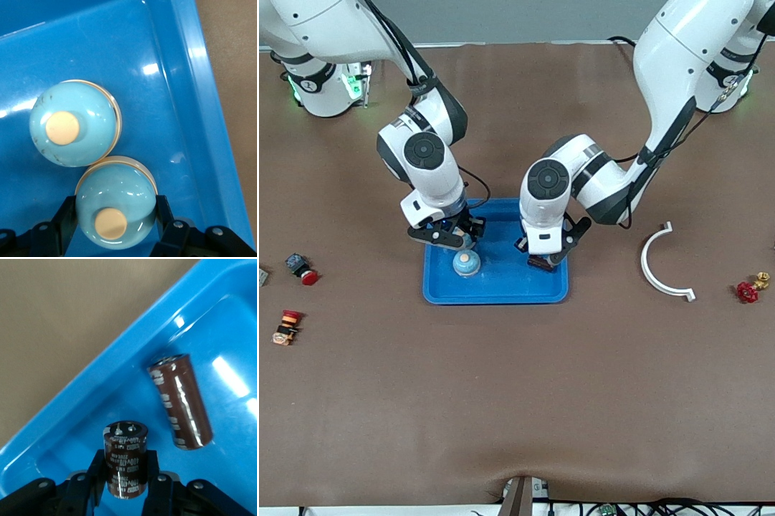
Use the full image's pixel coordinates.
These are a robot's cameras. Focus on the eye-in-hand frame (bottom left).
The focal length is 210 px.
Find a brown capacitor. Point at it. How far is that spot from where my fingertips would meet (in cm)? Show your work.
Where the fingertips would meet: at (126, 469), depth ≈ 16.4 cm
Brown capacitor: at (125, 459), depth ≈ 13.1 cm
Ahead = object depth - fingertip depth = 13.1 - 16.4 = -3.3 cm
Right of the fingertips ≈ 0.2 cm
Down from the fingertips ≈ -1.9 cm
Straight-line distance = √(ahead² + right² + down²) = √((-3.3)² + 0.2² + (-1.9)²) = 3.8 cm
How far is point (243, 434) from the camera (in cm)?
16.3
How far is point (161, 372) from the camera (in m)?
0.130
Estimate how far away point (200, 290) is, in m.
0.110
